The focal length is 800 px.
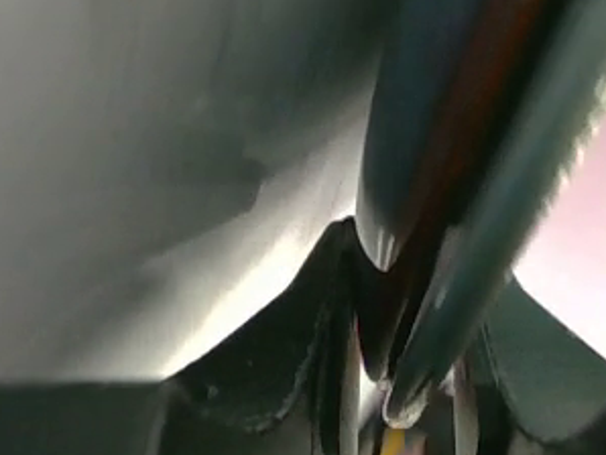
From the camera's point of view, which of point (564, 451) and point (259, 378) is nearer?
point (564, 451)

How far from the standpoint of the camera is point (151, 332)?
4.75 inches

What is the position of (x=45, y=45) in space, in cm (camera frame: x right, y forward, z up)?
(-2.0, 6.4, 1.4)

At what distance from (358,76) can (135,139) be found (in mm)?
67

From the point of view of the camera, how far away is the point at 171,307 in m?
0.123

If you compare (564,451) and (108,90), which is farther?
(108,90)

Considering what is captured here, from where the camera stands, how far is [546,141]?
7.6 cm

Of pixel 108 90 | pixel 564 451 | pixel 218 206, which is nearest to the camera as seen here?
pixel 564 451

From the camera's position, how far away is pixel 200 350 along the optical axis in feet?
0.490

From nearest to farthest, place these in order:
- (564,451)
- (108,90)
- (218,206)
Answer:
(564,451) → (108,90) → (218,206)

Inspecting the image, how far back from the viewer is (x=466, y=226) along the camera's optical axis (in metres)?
0.086

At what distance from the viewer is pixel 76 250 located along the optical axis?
0.088 m

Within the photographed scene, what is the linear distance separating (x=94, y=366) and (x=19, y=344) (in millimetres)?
22

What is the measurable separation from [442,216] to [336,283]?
24mm

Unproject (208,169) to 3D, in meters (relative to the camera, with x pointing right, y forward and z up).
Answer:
(-0.012, 0.106, 0.008)

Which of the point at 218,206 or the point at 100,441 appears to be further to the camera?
the point at 218,206

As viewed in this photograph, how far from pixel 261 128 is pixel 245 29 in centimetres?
2.4

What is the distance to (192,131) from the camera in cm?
9.6

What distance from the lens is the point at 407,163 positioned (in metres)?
0.091

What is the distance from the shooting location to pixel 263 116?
0.374 ft

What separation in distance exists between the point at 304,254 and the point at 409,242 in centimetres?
8.6

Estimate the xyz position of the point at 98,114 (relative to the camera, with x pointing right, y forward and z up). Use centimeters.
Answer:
(-1.9, 7.6, 1.1)
